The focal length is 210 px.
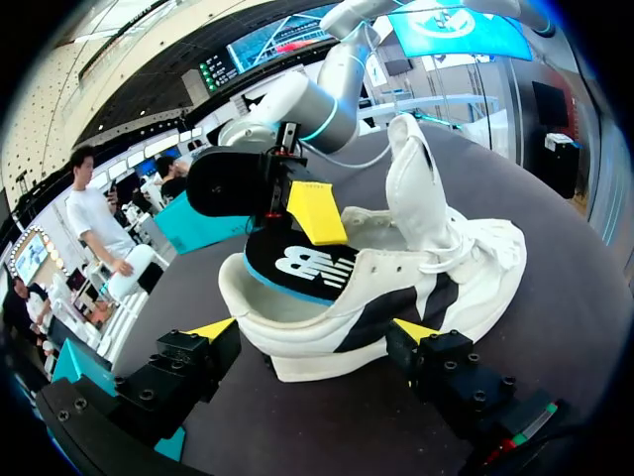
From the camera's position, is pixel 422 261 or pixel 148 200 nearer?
pixel 422 261

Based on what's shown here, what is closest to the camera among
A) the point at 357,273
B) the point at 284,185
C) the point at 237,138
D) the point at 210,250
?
the point at 357,273

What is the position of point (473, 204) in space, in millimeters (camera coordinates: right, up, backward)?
(253, 61, -263)

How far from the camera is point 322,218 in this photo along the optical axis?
0.121 metres

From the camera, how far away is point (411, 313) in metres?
0.123

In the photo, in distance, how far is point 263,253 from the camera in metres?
0.124

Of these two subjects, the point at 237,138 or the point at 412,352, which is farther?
the point at 237,138

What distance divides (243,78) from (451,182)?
7874 mm

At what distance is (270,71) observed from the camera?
5.205 m

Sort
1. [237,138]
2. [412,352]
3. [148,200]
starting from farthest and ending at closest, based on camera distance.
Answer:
[148,200] → [237,138] → [412,352]

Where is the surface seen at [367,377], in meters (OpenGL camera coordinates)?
(0.045, -0.117, -0.152)

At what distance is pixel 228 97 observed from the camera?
220.06 inches

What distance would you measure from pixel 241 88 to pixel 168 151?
10.905ft

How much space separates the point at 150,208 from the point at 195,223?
19.110 feet

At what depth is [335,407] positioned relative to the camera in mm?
138

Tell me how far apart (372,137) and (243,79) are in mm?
7348

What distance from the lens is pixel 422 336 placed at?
7.9 cm

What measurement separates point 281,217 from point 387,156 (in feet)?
1.634

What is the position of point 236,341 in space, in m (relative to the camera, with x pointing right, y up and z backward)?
(-0.041, -0.051, -0.095)

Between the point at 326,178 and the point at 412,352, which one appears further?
the point at 326,178

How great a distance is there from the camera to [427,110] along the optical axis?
12.618ft

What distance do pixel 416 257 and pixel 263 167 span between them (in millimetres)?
143

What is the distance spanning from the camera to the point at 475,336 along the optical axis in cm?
12.4
